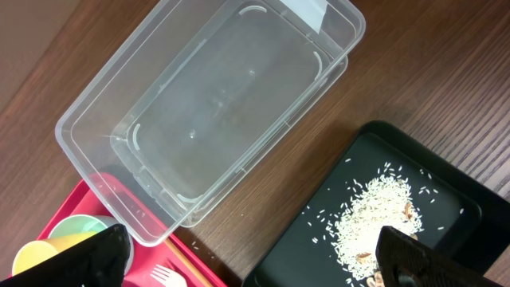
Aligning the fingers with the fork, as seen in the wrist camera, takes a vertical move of 24.7 cm down.
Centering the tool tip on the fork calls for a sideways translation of 12.6 cm left.
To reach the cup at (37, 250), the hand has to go left.
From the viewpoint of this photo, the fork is 36.0 cm away.
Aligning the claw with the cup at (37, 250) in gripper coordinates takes 25.5 cm left and 17.1 cm down.
